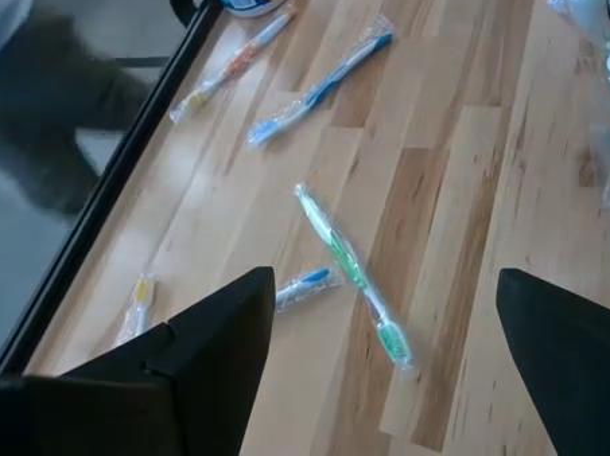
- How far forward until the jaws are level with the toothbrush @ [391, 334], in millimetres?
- 160 millimetres
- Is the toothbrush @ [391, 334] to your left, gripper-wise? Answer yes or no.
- no
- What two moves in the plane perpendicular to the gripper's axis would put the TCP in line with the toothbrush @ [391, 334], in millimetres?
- 21 millimetres to the right; 124 millimetres down
